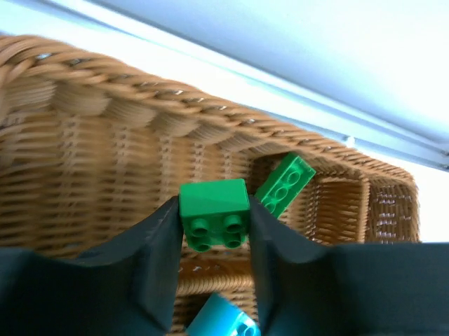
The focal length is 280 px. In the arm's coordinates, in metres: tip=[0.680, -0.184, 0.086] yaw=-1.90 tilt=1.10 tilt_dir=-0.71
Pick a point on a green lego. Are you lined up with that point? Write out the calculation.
Green lego: at (214, 206)
Spot straight below the gripper: (173, 201)
Gap right in the image ≈ -0.016 m, after correcting for the viewing angle (in raw pixels, the point is right of the landing spot)
Gap up in the image ≈ -0.001 m
Image right, in the arm's axes = (cos(yaw), sin(yaw)) = (cos(-1.90), sin(-1.90)) = (-0.323, -0.946)
Image up, in the arm's axes = (-sin(yaw), cos(yaw)) = (0.946, -0.323)
Move = gap right · image right + gap up · image up = -0.016 · (-0.323, -0.946) + (-0.001) · (0.946, -0.323) = (0.004, 0.015) m
New position = tip + move = (0.680, -0.184) + (0.004, 0.015) = (0.684, -0.169) m
Length of the move = √(0.004² + 0.015²) = 0.016 m
Lined up (within 0.02 m)? 0.016 < 0.02, so yes
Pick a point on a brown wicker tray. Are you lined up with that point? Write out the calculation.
Brown wicker tray: at (103, 138)
Spot straight below the gripper: (173, 201)
Gap right in the image ≈ -0.047 m
Gap up in the image ≈ 0.039 m
Image right, in the arm's axes = (cos(yaw), sin(yaw)) = (cos(-1.90), sin(-1.90)) = (-0.323, -0.946)
Image up, in the arm's axes = (-sin(yaw), cos(yaw)) = (0.946, -0.323)
Move = gap right · image right + gap up · image up = -0.047 · (-0.323, -0.946) + 0.039 · (0.946, -0.323) = (0.052, 0.032) m
New position = tip + move = (0.680, -0.184) + (0.052, 0.032) = (0.732, -0.152) m
Length of the move = √(0.052² + 0.032²) = 0.061 m
Lined up (within 0.02 m)? 0.061 ≥ 0.02, so no
